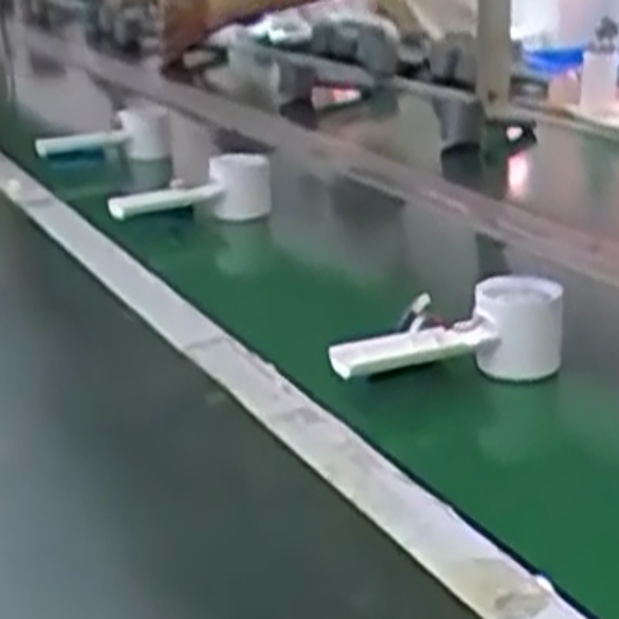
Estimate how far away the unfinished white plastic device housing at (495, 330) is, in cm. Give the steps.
Edges: (329, 346), (561, 345)
True span ≈ 15.8 cm
Apparent span = √((561 - 329)² + (346 - 345)²) = 232 px
Focal length ≈ 1230 px
Distance from the camera = focal length × true span / apparent span = 1230 × 15.8 / 232 = 83.8 cm
